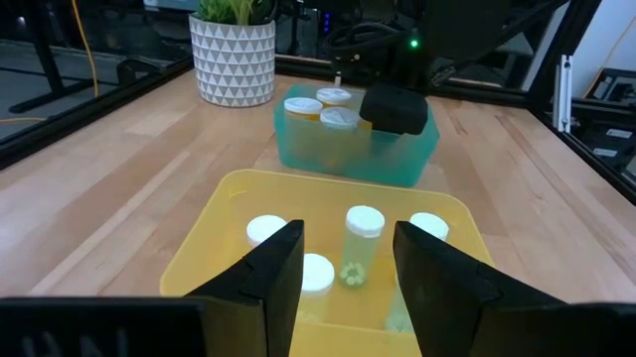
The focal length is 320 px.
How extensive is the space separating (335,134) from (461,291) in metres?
0.30

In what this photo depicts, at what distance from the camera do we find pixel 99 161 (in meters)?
0.37

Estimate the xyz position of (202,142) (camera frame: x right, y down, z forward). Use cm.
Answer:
(-15.7, -5.3, 42.6)

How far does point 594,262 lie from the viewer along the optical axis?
306mm

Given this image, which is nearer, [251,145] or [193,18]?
[251,145]

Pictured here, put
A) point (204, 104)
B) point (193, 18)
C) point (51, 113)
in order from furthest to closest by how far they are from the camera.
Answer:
point (51, 113) → point (204, 104) → point (193, 18)

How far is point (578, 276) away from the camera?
0.29 meters

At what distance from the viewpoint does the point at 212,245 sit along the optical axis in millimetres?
229

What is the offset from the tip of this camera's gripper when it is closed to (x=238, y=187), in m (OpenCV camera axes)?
(-0.075, -0.015, 0.147)

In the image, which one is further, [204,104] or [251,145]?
[204,104]

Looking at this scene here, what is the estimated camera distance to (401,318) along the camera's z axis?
226 mm

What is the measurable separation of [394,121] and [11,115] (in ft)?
9.87

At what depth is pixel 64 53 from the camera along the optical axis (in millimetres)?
3385

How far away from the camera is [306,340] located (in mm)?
168

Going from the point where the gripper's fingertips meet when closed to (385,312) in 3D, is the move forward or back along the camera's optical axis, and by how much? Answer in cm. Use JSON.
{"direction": "forward", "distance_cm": 12.9}

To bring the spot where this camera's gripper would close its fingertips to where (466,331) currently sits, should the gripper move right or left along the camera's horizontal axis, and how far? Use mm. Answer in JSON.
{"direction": "right", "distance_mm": 18}

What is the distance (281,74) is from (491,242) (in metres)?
0.56

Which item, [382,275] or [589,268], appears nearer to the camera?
[382,275]

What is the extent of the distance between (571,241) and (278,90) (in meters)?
0.51

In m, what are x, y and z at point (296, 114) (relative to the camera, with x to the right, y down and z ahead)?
(-0.028, -0.080, 0.378)

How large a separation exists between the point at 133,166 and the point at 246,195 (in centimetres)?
18.9

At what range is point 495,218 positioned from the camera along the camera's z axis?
35.0cm

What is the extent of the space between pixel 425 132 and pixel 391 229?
0.14 metres

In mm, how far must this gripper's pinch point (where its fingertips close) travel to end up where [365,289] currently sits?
162

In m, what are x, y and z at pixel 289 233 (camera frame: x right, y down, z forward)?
(-0.009, 0.015, 0.093)

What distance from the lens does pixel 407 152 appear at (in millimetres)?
356

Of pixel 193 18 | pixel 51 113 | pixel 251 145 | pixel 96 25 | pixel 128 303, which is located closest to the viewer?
pixel 128 303
